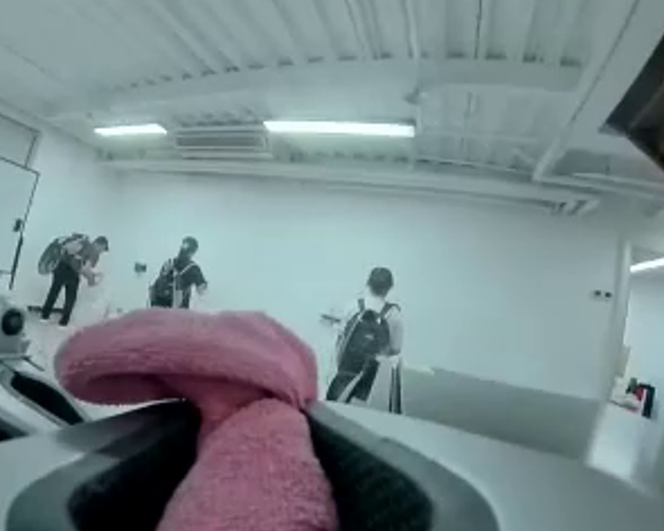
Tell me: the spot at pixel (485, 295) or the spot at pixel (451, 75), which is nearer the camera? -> The spot at pixel (451, 75).
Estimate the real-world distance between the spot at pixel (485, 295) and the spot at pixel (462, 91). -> 1.98 m.
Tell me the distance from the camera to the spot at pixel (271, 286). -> 3.77 m.
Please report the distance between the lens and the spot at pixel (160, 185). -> 4.26 m.
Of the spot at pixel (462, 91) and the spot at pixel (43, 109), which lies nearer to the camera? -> The spot at pixel (462, 91).
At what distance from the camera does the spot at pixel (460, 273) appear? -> 3.42 m.
